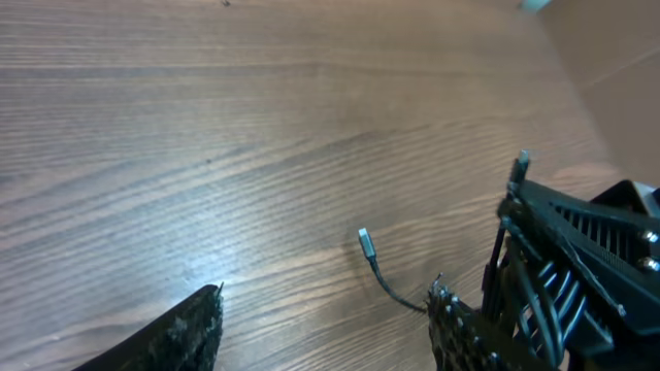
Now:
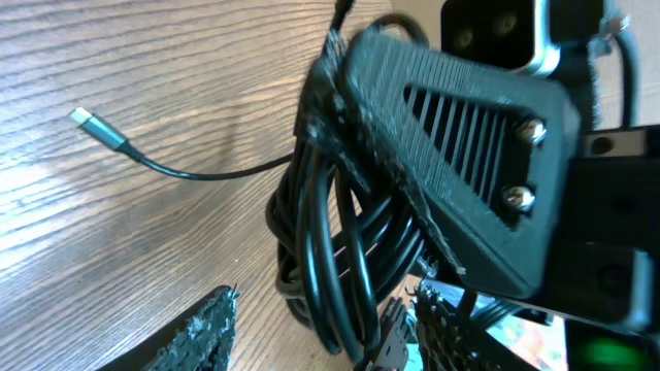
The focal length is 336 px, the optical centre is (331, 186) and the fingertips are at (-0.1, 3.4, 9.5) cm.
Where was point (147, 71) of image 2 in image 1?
[388, 193]
